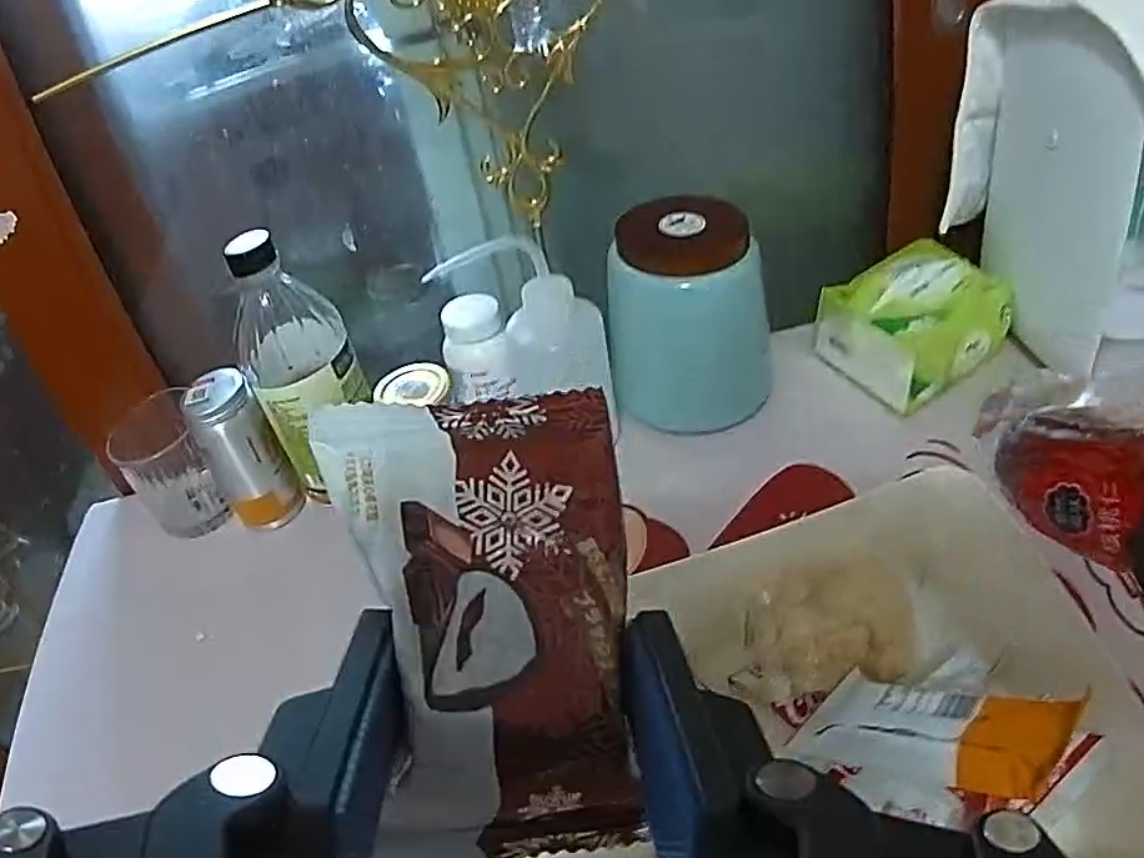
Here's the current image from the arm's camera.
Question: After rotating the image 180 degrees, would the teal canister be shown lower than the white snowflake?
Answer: Yes.

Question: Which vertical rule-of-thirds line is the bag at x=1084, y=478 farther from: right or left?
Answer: Left.

